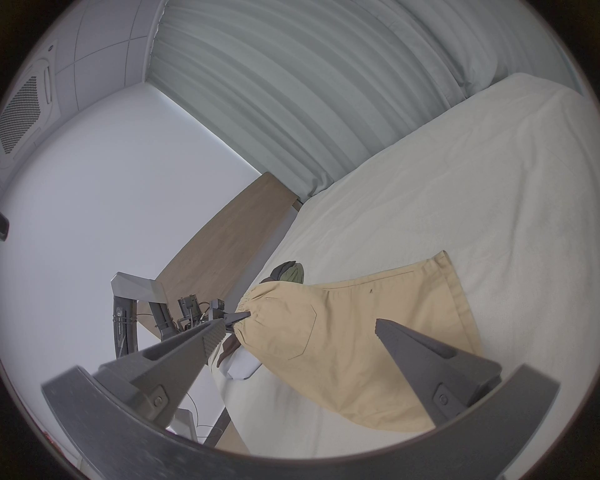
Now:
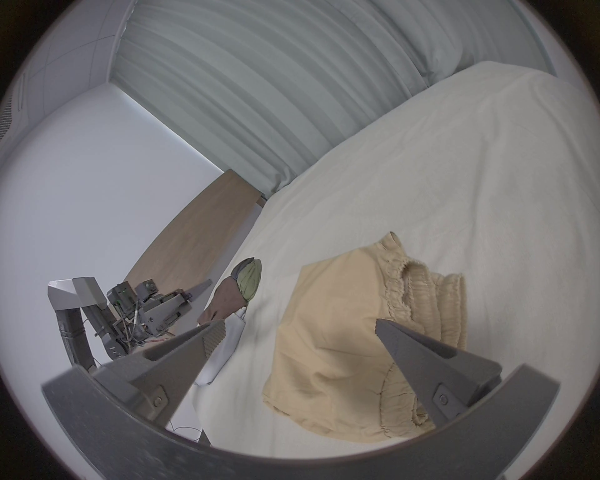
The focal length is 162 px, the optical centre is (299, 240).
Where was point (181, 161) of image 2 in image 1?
[220, 162]
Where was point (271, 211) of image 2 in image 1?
[308, 216]
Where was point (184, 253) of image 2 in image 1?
[222, 251]
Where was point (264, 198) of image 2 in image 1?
[300, 201]
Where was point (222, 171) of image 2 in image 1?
[260, 173]
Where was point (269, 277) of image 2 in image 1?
[312, 282]
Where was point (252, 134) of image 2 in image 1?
[291, 139]
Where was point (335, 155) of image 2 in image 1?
[375, 163]
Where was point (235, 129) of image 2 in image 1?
[274, 133]
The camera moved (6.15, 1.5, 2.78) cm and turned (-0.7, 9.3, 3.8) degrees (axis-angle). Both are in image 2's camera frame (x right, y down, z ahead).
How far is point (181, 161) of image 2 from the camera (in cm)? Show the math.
Match in image 1: (220, 162)
Lens distortion: too large to triangulate
Estimated depth: about 110.1 cm
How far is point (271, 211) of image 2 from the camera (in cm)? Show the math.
Match in image 1: (308, 216)
Lens distortion: small
With the camera's turn undone = (308, 216) rotated by (0.7, -9.3, -3.8) degrees = (280, 214)
Parallax in x = 280 - 271 = 9 px, too small to triangulate
Estimated depth: about 105.8 cm
